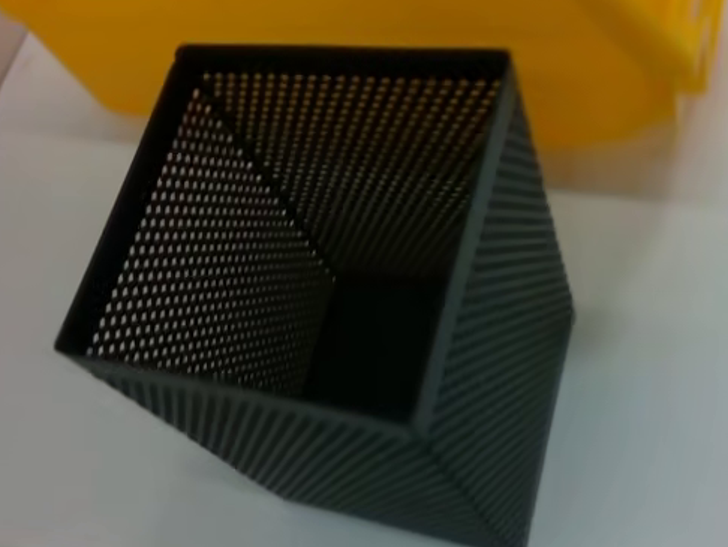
(1) Which object lies further away from the lens, the yellow bin at x=453, y=15 or the surface at x=478, y=400?
Solution: The farther one is the yellow bin at x=453, y=15.
(2) Range to the surface at x=569, y=300, in cm?
Solution: Maybe 24.6 cm.
(3) what is distance of the surface at x=694, y=274 to the camera
Give it in cm.
Solution: 25.1 cm.
(4) what's the real distance the surface at x=562, y=289 to the yellow bin at x=453, y=15
Give it in cm.
Solution: I get 7.3 cm.
